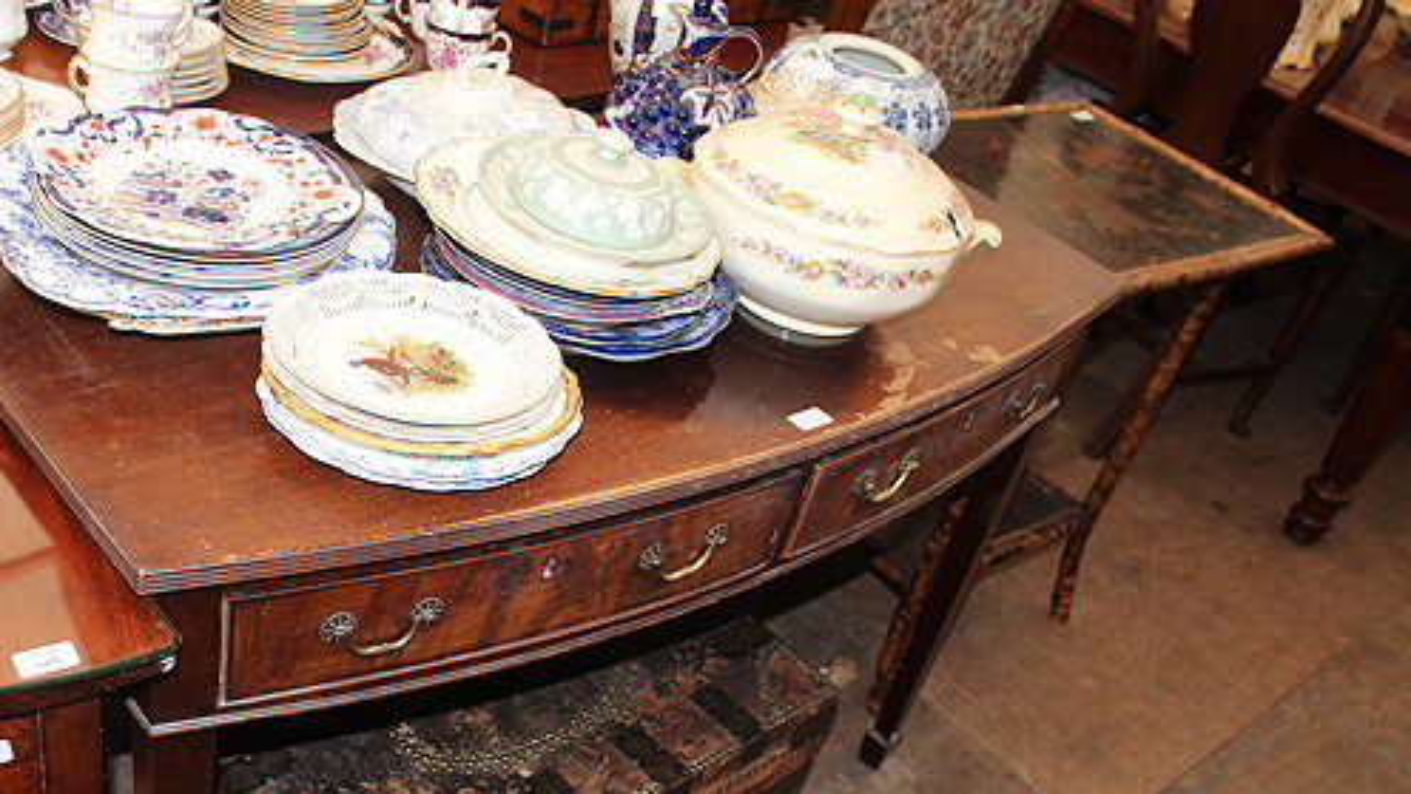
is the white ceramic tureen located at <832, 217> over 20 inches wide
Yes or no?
no
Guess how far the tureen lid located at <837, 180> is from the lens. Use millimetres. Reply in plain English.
Measured from the camera, the tureen lid located at <837, 180> is 1730 millimetres away.
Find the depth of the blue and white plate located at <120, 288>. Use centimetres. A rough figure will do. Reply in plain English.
The range from the camera to the blue and white plate located at <120, 288> is 161 centimetres.
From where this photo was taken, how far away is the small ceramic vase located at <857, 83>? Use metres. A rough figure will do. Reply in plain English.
The z-distance from the camera to the small ceramic vase located at <857, 83> is 1.98 metres.
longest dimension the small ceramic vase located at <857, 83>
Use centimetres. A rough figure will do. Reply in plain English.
Lengthwise, the small ceramic vase located at <857, 83> comes in at around 18 centimetres.
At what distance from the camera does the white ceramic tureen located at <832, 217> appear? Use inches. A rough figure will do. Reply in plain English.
From the lens, the white ceramic tureen located at <832, 217> is about 67 inches away.
